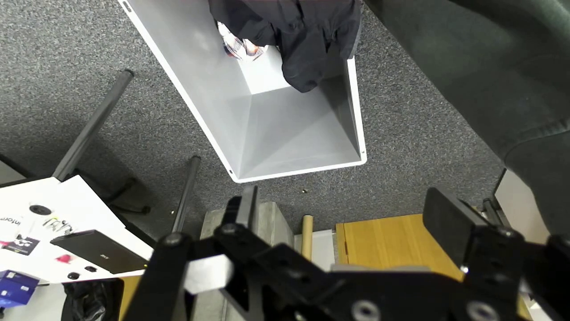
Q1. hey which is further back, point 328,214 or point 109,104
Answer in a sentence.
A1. Comparing point 109,104 and point 328,214, the more distant object is point 328,214.

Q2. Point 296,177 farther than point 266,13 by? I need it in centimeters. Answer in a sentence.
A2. Compared with point 266,13, point 296,177 is farther from the lens by 154 cm.

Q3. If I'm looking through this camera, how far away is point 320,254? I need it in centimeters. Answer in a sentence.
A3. The z-distance from the camera to point 320,254 is 252 cm.

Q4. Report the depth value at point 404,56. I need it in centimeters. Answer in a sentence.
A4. Along the camera's viewing axis, point 404,56 is 140 cm out.

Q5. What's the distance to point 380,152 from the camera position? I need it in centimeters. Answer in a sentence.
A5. Measured from the camera, point 380,152 is 189 cm away.

